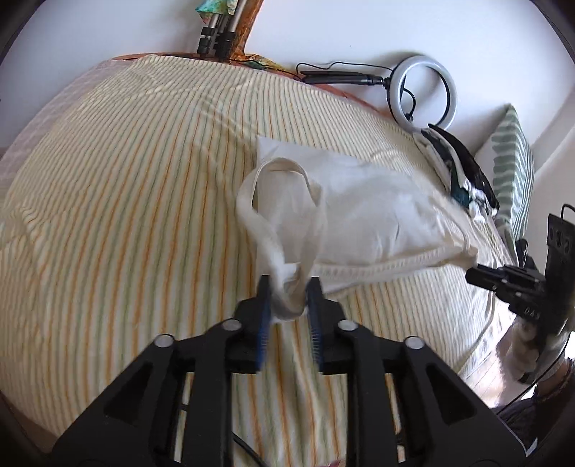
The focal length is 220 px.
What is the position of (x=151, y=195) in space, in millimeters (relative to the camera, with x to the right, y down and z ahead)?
(-104, -24, 144)

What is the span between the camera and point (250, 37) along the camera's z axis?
35.4 cm

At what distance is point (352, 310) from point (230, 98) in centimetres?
28.5

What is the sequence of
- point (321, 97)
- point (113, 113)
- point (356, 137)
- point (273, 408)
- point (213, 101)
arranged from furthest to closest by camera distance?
point (321, 97) > point (356, 137) > point (213, 101) > point (113, 113) > point (273, 408)

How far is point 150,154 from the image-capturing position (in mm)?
163

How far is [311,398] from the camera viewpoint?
0.11m

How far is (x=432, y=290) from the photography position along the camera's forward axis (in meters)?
0.20

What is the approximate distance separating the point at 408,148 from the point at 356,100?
0.20 meters

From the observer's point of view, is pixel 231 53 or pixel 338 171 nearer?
pixel 338 171

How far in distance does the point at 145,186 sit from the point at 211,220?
0.207 ft

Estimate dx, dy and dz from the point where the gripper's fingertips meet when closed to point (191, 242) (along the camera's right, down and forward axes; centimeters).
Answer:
(-6.4, -2.4, 0.8)

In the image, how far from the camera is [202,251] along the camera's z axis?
13.8cm

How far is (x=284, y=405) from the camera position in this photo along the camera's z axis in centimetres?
10.0

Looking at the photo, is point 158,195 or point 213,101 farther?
point 213,101

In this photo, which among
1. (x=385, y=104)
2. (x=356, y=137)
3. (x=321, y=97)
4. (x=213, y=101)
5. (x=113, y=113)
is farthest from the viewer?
(x=385, y=104)

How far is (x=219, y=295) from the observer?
12.6cm

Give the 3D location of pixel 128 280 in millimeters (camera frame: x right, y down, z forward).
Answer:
(-99, 33, 108)

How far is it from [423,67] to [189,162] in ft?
2.10

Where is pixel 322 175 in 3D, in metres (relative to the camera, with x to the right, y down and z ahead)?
(0.030, -0.045, 0.193)

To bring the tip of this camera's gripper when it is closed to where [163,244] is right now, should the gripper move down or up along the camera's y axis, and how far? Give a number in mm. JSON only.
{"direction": "up", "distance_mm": 23}

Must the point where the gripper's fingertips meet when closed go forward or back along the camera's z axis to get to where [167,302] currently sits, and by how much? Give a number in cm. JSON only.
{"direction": "back", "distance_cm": 1.9}

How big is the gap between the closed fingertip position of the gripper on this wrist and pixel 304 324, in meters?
0.03

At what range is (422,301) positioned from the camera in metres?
0.18

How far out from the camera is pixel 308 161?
19.8 centimetres

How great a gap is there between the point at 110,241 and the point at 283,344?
0.13 metres

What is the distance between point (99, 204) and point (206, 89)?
220 mm

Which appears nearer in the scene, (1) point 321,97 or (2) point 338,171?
(2) point 338,171
